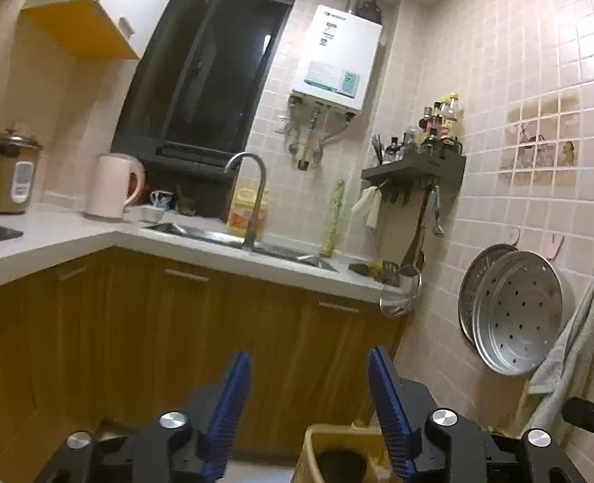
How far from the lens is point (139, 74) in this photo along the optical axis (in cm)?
147.9

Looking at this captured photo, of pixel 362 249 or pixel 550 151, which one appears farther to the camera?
pixel 362 249

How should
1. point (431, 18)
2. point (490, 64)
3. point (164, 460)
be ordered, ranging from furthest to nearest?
point (431, 18)
point (490, 64)
point (164, 460)

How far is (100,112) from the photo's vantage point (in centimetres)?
123.7

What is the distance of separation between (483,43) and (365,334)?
1183 mm

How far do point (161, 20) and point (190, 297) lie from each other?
5.273 ft

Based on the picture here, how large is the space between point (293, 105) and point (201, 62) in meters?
0.574

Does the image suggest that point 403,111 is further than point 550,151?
Yes

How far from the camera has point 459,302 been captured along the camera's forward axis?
814mm

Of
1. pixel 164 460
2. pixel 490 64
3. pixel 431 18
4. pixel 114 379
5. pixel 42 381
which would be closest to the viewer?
pixel 164 460

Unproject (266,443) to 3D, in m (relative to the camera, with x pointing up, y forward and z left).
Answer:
(-0.779, 1.092, 0.126)

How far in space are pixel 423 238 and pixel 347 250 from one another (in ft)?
1.673

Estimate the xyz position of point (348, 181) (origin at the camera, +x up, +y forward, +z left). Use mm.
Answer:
(304, 1607, -254)

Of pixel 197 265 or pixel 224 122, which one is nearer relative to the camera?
pixel 197 265

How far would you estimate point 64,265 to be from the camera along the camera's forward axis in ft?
2.157

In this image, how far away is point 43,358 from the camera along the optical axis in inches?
22.57

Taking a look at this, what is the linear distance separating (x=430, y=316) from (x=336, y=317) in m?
0.313

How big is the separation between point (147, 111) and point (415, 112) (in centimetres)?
135.2

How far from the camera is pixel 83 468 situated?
0.162 feet

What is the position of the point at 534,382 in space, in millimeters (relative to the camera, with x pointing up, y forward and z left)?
(-238, 425, -419)

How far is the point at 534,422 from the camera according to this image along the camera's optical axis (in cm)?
37.6

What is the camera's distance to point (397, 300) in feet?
3.351

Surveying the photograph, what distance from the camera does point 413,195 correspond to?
1178 mm
